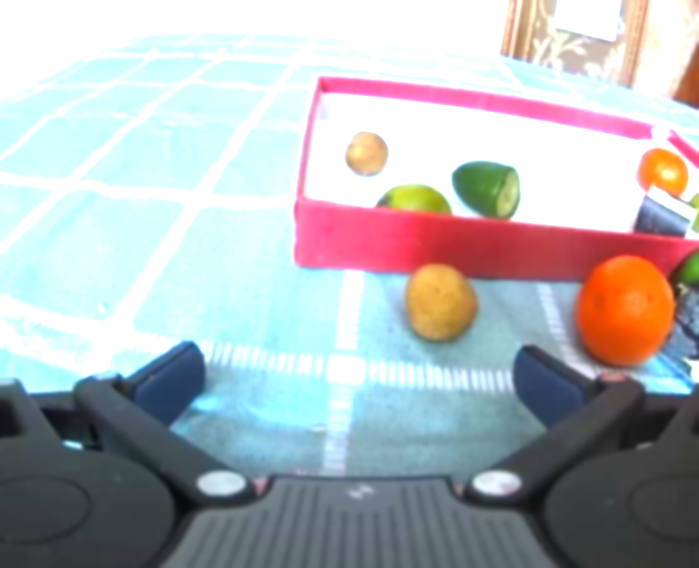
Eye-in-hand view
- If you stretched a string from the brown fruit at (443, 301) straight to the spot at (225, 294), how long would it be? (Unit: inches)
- Roughly 3.4 inches
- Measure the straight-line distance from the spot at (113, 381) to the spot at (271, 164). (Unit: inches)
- Roughly 8.1 inches
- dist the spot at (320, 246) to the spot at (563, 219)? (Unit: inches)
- Roughly 6.0 inches
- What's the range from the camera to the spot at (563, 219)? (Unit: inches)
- Roughly 10.0 inches
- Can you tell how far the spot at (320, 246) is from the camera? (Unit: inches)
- Roughly 7.6 inches
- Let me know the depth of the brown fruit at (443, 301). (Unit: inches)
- Roughly 6.4 inches
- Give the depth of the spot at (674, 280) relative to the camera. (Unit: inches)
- Roughly 7.7 inches
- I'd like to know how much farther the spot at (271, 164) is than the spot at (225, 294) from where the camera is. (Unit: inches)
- Roughly 3.7 inches
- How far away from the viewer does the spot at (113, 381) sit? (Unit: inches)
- Roughly 3.8 inches
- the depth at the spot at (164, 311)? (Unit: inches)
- Roughly 6.9 inches
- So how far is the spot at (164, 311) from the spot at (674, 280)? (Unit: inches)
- Roughly 9.3 inches
